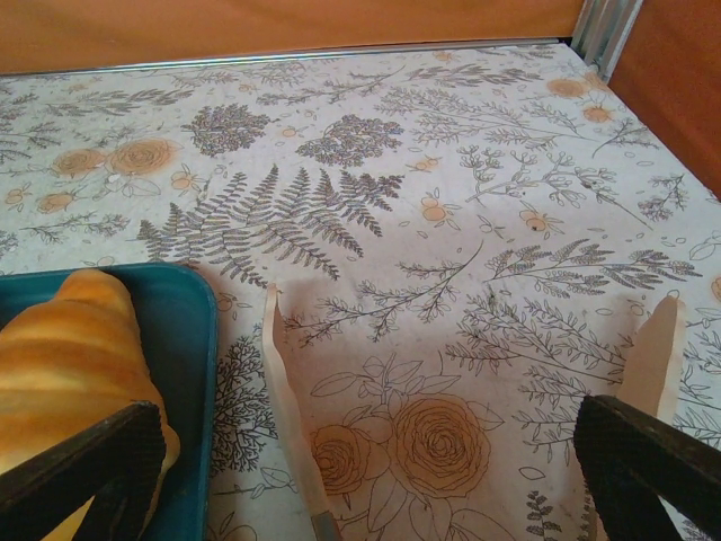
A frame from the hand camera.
<question>teleop check: sideways distance from claw to the tray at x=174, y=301? No need to be exact. Tell me briefly.</question>
<answer>4 inches to the left or so.</answer>
<question>From the wrist camera, does the golden-orange bread show up left or right of the gripper? Tell me briefly.</question>
<answer>Left, I think.</answer>
<question>How far does the hand need to go straight ahead to be even with the tray? No need to be exact. Tell me briefly.</question>
<answer>That'd be 4 inches.</answer>
